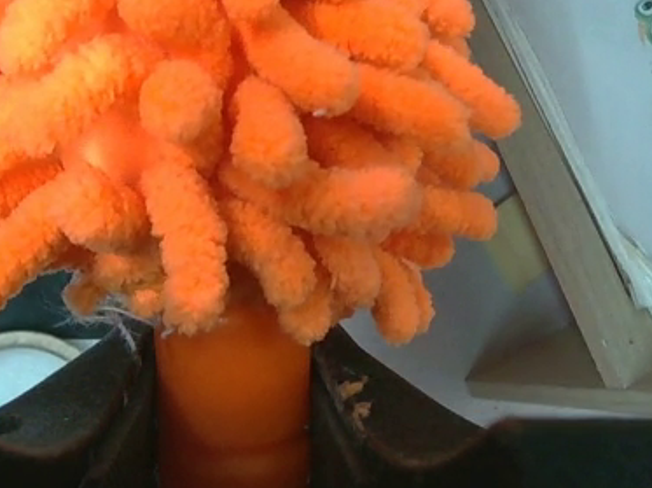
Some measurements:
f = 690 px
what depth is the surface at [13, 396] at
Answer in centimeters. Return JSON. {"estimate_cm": 32.8}
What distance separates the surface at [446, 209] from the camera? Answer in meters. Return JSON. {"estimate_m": 0.105}
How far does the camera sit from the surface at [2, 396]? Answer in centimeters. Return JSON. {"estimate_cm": 32.6}
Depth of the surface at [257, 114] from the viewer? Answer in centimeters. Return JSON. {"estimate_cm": 7.8}
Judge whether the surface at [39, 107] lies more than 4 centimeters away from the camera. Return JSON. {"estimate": true}
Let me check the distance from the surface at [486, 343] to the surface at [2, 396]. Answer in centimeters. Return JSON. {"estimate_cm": 27.6}
